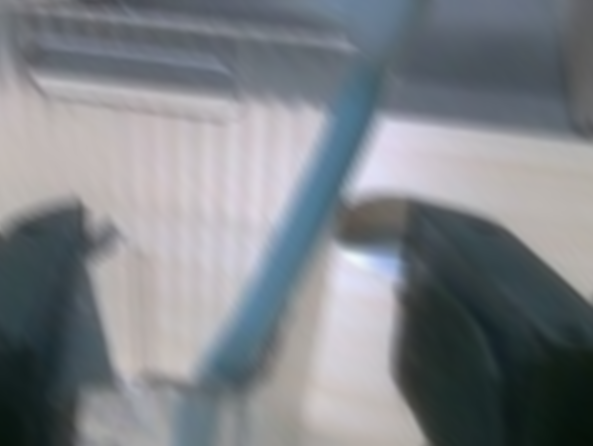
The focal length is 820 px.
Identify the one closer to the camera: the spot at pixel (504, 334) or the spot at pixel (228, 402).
The nearer one is the spot at pixel (504, 334).

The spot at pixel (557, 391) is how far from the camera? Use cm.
About 7 centimetres.

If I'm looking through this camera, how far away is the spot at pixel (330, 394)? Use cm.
Estimated at 25 centimetres.

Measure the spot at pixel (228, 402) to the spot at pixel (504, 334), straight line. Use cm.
4 centimetres or so.

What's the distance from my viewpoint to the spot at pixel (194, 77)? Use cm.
Close to 19 centimetres.

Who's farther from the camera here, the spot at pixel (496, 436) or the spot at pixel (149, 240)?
The spot at pixel (149, 240) sits farther back.

